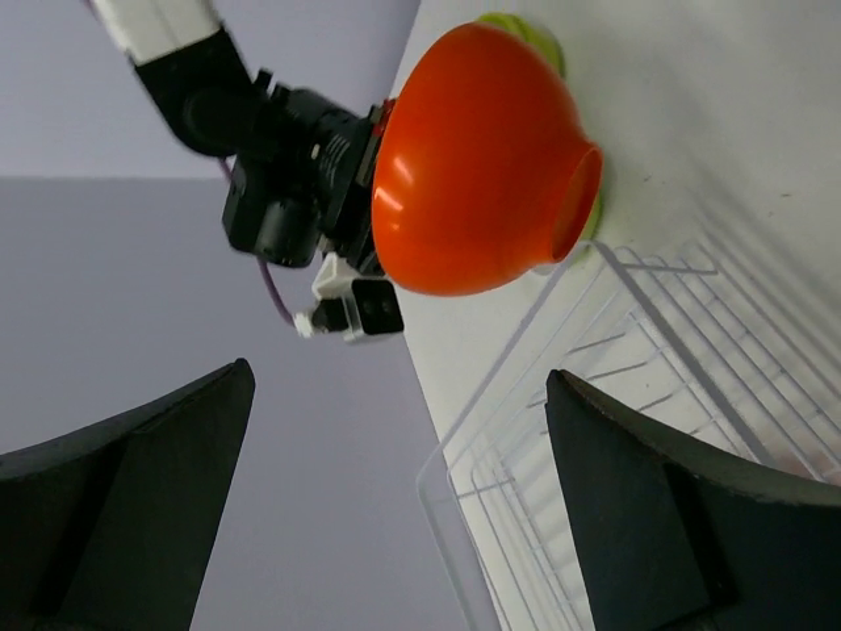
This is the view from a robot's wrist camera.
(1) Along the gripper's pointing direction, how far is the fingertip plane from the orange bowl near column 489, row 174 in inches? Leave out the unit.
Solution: 2.5
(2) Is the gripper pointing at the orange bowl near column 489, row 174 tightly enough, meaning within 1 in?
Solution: nope
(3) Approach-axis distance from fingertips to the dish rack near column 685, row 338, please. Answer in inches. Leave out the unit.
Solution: 6.4
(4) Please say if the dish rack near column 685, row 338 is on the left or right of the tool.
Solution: right
